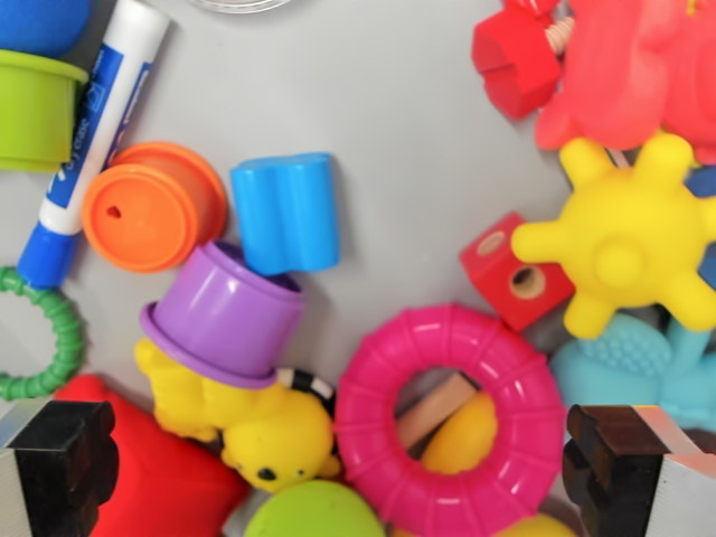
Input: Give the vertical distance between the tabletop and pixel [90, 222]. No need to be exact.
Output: 0.03 meters
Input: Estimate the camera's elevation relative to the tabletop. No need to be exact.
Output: 0.24 meters
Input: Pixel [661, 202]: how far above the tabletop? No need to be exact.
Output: 0.06 meters
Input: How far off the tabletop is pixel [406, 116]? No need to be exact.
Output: 0.00 meters
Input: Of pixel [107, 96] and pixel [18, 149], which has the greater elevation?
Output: pixel [18, 149]
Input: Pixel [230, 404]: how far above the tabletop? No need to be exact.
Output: 0.03 meters
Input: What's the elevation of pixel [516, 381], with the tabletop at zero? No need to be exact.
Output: 0.04 meters
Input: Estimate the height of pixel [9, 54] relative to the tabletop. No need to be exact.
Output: 0.05 meters
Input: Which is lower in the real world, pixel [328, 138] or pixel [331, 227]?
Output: pixel [328, 138]
